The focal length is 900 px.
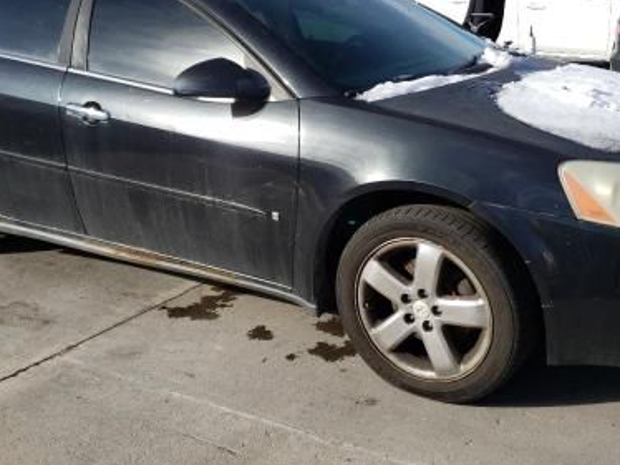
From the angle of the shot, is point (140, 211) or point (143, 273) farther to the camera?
point (143, 273)

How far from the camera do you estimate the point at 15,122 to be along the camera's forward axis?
396cm

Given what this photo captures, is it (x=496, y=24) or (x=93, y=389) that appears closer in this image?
(x=93, y=389)

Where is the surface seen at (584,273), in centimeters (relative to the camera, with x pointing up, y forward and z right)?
(-12, 277, 84)

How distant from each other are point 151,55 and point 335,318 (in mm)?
1336

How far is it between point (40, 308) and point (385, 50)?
1.89m

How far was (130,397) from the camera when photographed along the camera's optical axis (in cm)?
325

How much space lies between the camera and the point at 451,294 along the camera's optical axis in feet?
9.88

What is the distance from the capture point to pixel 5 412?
3.17 metres

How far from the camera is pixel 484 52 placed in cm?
406

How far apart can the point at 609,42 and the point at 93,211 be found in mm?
8115

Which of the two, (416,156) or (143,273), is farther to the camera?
(143,273)

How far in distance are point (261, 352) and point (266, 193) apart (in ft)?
2.16

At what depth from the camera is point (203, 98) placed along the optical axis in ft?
11.1

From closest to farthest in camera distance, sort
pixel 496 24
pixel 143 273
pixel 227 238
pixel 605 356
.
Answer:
pixel 605 356 < pixel 227 238 < pixel 143 273 < pixel 496 24

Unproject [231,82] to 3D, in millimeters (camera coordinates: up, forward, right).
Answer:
(543, 3242, -285)

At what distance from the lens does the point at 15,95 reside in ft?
12.9

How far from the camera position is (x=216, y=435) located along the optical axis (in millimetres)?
2984

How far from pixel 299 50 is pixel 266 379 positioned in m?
1.24

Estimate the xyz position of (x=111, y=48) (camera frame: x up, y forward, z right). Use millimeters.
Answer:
(762, 3725, -824)

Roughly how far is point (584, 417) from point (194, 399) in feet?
4.35

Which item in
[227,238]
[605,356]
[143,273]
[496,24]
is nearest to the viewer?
[605,356]

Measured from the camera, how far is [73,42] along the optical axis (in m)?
3.83
